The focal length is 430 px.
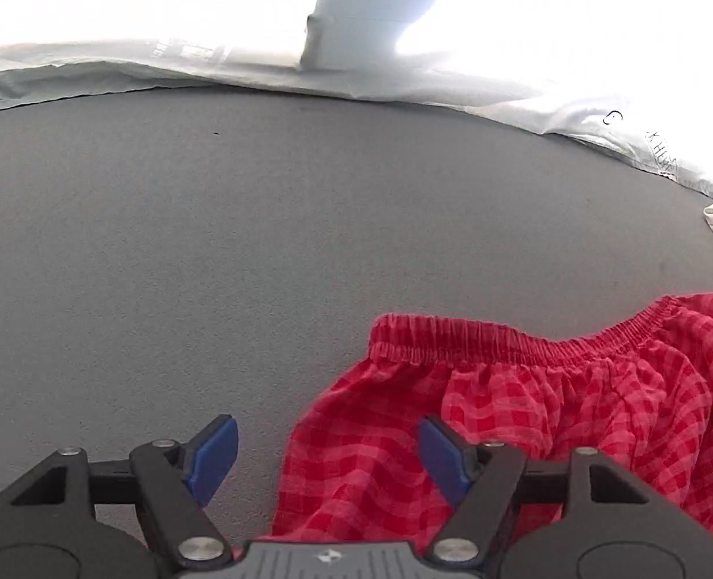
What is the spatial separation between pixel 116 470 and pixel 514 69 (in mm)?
429

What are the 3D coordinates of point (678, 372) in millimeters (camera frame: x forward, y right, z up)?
(174, 167, -39)

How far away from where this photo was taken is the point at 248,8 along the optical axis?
277 mm

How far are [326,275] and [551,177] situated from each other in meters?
0.24

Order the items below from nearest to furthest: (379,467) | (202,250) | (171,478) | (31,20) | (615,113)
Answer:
(171,478)
(379,467)
(202,250)
(31,20)
(615,113)

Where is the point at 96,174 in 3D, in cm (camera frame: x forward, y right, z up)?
(22.4, -15.8, 7.4)

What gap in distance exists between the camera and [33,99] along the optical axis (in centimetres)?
26.0

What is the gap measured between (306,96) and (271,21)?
7.1 centimetres

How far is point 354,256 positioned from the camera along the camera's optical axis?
0.23m

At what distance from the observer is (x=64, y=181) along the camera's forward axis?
21.5 cm

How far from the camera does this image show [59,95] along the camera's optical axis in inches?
10.51

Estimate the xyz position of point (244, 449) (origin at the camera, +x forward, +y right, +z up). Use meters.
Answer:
(0.152, -0.042, -0.061)

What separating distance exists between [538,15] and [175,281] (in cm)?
37.0

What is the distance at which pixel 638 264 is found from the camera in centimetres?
30.2

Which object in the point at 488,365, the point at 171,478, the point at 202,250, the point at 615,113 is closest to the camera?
the point at 171,478

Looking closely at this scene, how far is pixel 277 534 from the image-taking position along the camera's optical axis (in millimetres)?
129

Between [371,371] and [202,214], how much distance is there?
0.423 feet

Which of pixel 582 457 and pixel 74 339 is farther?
pixel 74 339

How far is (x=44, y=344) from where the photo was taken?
0.507ft

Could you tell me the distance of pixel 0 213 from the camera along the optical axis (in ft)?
0.62

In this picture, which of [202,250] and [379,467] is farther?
[202,250]

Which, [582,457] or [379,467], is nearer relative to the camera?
[582,457]

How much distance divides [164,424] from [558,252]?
0.853 feet
